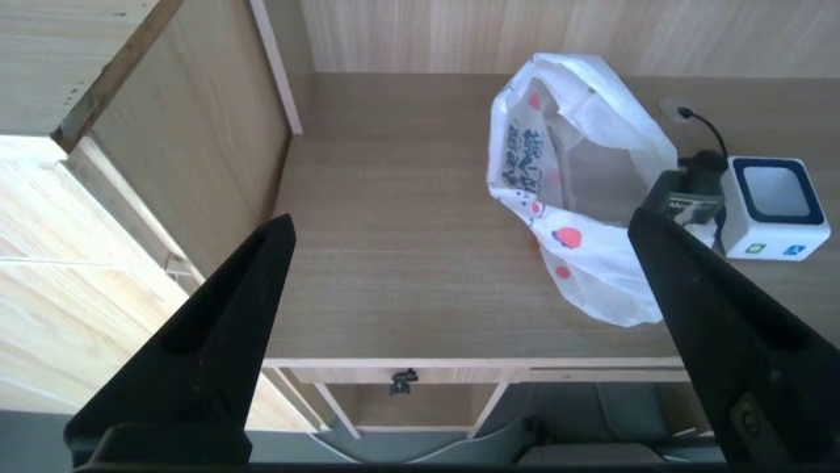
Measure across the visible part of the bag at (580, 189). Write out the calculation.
Physical size ≈ 27.7 cm
Endpoints: (573, 303), (589, 55)
Size in the image = √((589 − 573)² + (303 − 55)²) = 249 px
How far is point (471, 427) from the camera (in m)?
1.002
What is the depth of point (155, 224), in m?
0.351
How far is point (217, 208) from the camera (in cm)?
44.7
